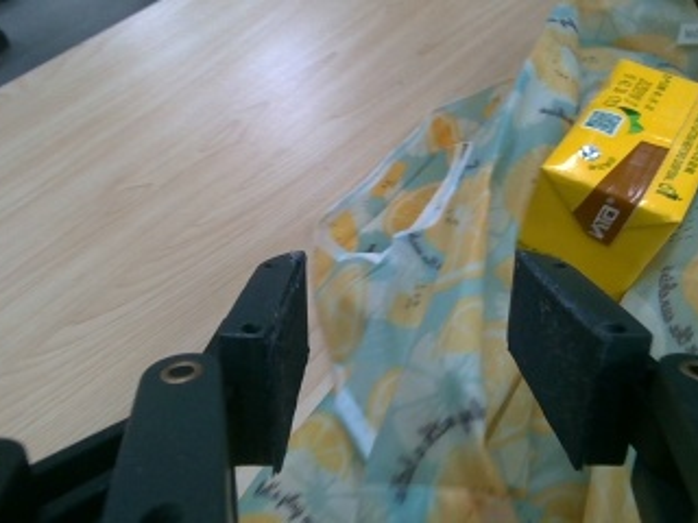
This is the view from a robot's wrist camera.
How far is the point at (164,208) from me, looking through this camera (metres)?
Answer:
0.288 m.
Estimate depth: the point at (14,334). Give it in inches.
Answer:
9.8 in.
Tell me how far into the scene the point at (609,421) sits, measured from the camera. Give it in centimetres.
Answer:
The point at (609,421) sits about 7.1 cm away.
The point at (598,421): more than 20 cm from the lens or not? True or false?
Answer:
false
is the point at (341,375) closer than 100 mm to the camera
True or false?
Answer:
false
